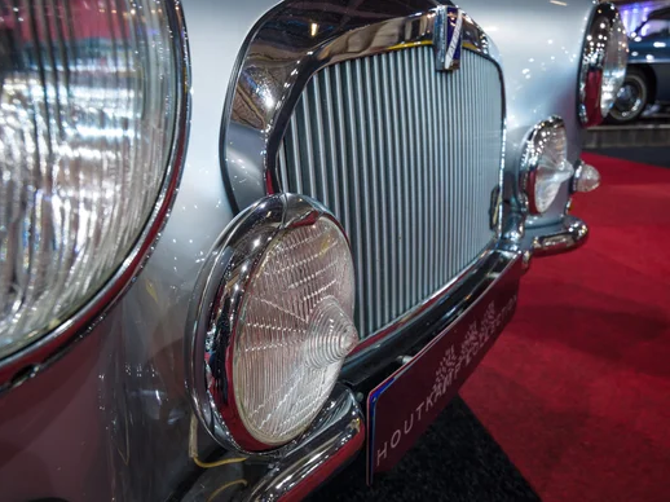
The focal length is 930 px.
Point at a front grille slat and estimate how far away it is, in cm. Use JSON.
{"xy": [400, 168], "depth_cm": 82.1}
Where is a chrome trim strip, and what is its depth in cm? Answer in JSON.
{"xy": [422, 307], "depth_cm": 89.3}
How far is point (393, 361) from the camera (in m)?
0.793
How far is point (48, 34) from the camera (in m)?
0.460
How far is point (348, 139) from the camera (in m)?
0.751
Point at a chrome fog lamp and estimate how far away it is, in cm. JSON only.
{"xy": [272, 324], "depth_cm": 61.8}
